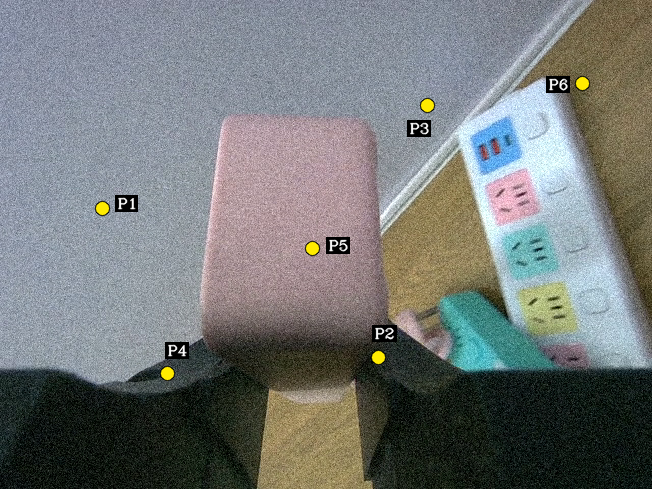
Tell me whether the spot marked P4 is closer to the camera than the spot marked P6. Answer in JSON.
{"value": true}

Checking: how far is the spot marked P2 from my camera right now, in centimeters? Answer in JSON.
{"value_cm": 8.6}

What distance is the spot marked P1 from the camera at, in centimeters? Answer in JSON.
{"value_cm": 27.8}

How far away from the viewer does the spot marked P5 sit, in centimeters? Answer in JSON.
{"value_cm": 6.9}

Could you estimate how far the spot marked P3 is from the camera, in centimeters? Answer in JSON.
{"value_cm": 33.9}

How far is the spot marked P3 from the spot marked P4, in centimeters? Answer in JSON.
{"value_cm": 32.1}

